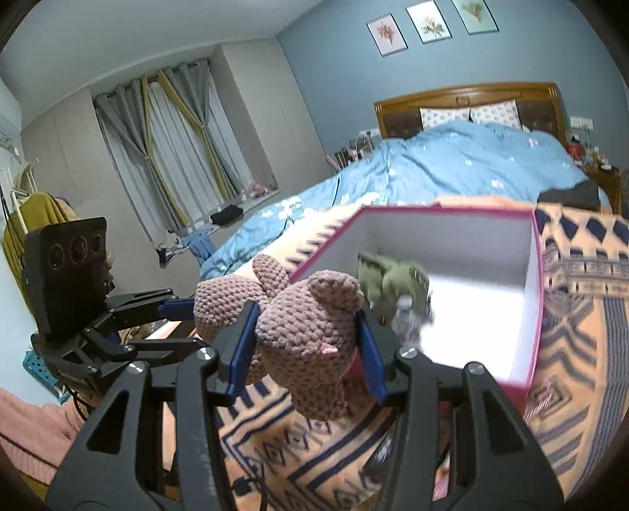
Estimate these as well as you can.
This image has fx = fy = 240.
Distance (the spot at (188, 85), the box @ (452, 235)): 2.81 meters
